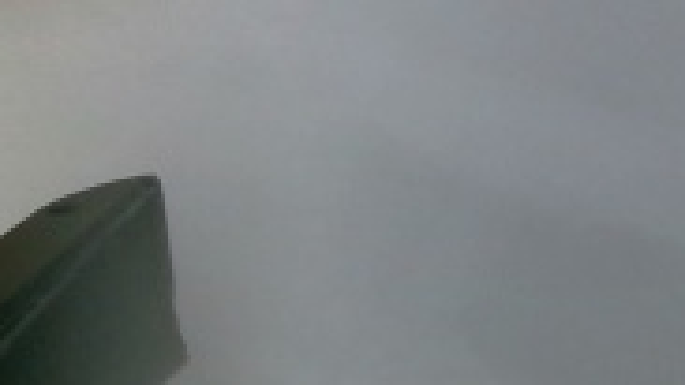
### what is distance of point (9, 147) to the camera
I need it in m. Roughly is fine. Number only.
0.17

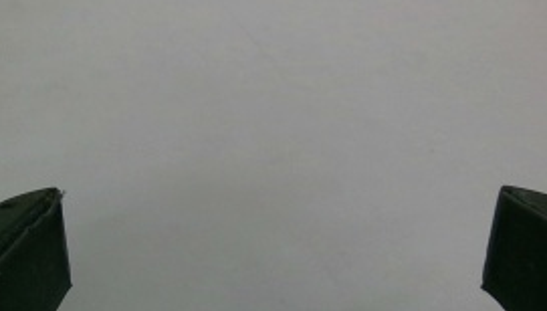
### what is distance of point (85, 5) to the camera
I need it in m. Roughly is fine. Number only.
0.27

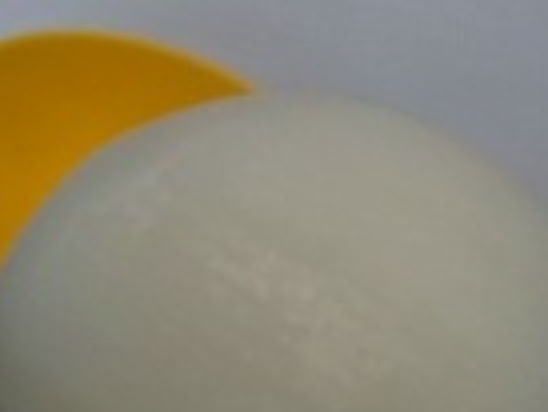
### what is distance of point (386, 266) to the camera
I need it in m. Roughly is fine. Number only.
0.08

